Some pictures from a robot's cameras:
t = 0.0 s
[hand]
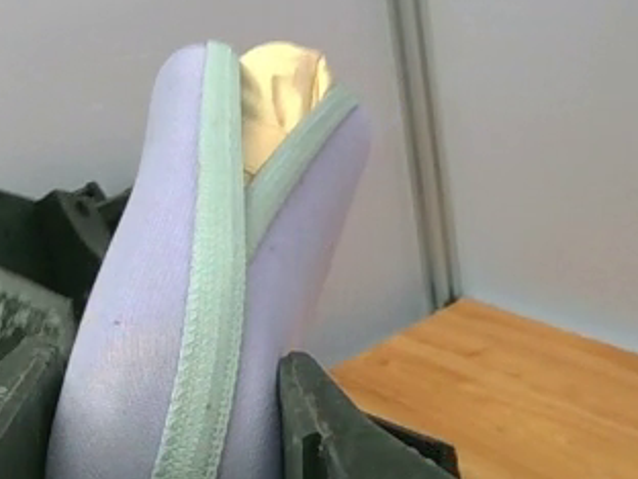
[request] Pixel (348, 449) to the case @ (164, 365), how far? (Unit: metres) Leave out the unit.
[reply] 0.039
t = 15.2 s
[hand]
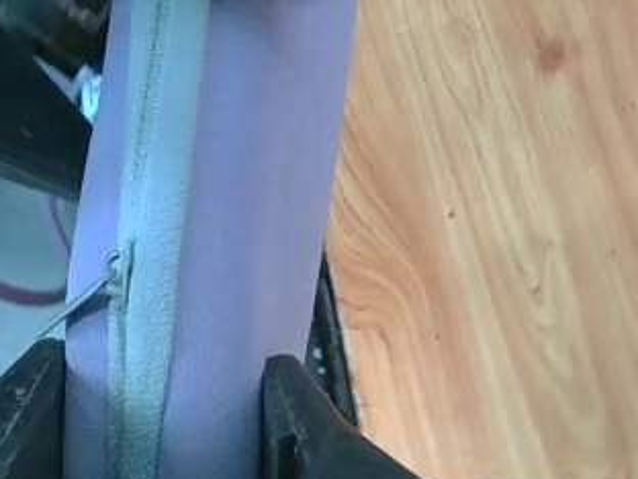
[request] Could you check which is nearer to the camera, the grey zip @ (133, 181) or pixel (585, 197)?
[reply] grey zip @ (133, 181)
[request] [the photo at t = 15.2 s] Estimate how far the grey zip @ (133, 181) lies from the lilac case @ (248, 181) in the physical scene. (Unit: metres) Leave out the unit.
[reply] 0.016
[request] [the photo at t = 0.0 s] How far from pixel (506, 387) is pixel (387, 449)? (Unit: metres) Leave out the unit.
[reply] 0.759
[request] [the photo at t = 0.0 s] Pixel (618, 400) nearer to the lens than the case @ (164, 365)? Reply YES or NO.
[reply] NO.
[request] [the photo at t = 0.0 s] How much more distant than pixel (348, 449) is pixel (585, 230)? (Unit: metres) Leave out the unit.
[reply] 0.777
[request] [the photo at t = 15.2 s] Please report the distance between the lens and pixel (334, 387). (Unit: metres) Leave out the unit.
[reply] 0.365
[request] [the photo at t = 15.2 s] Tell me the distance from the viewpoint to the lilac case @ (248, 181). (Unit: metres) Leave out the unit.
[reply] 0.124
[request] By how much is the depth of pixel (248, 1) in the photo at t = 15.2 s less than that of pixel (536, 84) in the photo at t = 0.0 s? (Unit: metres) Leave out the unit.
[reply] 0.737
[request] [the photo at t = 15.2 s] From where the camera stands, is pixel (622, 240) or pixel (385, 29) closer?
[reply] pixel (622, 240)
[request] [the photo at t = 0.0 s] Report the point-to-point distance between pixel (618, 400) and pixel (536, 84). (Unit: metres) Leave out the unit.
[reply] 0.299
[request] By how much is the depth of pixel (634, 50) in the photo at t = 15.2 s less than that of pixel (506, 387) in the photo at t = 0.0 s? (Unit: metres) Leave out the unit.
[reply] 0.478
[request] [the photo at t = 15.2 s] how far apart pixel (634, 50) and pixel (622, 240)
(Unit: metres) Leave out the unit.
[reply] 0.078
